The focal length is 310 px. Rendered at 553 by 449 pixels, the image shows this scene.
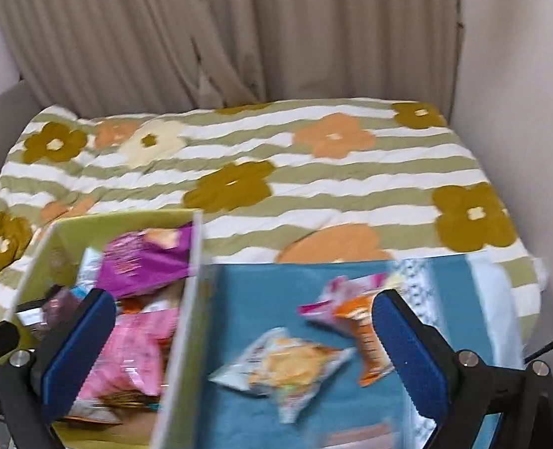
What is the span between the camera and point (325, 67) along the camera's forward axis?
1.311 m

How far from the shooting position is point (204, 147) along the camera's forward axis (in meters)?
1.111

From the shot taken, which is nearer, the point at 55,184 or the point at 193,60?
the point at 55,184

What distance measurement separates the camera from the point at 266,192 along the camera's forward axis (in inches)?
35.97

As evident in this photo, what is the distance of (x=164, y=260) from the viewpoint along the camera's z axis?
1.138 feet

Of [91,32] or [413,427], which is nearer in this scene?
[413,427]

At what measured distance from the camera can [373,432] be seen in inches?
11.90

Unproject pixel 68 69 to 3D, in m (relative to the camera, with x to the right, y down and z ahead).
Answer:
(-1.102, -0.831, 1.204)

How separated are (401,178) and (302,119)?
18.98 inches

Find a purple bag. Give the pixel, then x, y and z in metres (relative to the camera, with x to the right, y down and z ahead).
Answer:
(141,260), at (-0.160, 0.045, 0.339)

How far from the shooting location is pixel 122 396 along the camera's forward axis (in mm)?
288

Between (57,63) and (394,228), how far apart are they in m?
1.741

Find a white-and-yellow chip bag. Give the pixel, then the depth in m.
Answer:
(285, 364), 0.313 m

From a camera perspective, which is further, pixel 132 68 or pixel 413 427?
pixel 132 68

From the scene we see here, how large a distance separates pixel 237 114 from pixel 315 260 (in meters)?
0.793

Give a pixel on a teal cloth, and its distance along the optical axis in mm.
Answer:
(251, 439), 314 mm

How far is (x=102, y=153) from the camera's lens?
3.712 feet

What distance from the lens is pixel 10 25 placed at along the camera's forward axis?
893 mm

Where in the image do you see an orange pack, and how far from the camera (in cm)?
(365, 334), 34.3 cm

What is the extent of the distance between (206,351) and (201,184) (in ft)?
2.156

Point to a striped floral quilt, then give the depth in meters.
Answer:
(266, 165), 1.002 meters

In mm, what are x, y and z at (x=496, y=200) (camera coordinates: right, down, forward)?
(686, -59, 764)

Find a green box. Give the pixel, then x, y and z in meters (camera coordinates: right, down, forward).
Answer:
[66, 235], at (-0.346, 0.023, 0.421)
